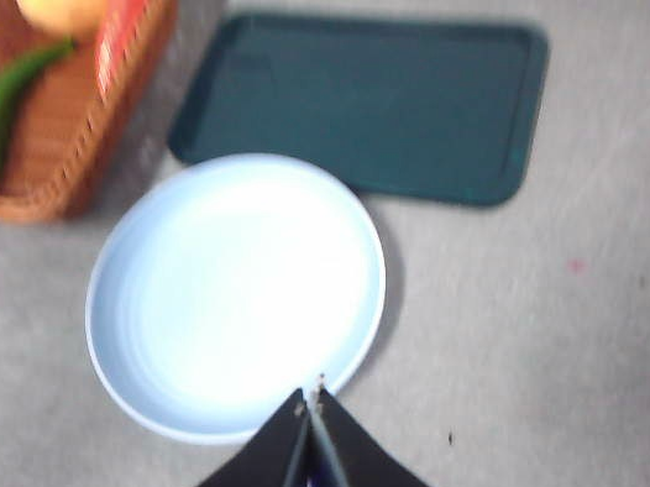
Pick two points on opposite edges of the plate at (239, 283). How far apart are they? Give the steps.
True size ≈ 20.5 cm
Edge pixels: (95, 368), (371, 222)
Size in the image = √((371 − 95)² + (368 − 222)²) = 312 px
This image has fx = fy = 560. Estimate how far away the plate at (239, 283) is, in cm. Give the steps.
Distance = focal length × true size / size in the image = 560 × 20.5 / 312 = 36.8 cm
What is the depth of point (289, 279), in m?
0.379
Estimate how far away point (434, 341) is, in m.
0.343
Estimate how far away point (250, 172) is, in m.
0.409
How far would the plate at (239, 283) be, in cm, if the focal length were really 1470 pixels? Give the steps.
Distance = focal length × true size / size in the image = 1470 × 20.5 / 312 = 96.6 cm
